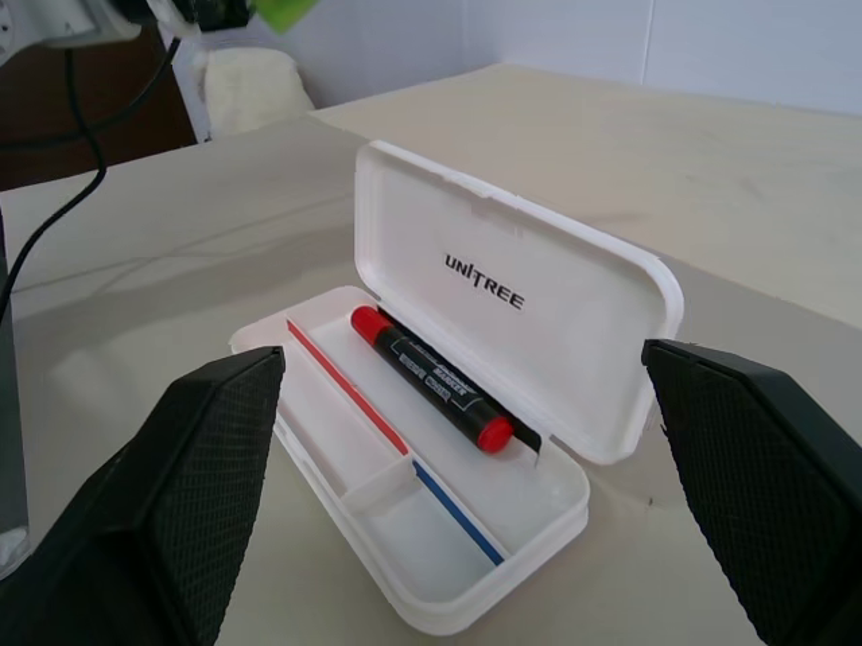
Tell me the width of the marker at pixel x=438, y=380 in the real world. Reply in plain English.
About 2.0 centimeters, judging by the image.
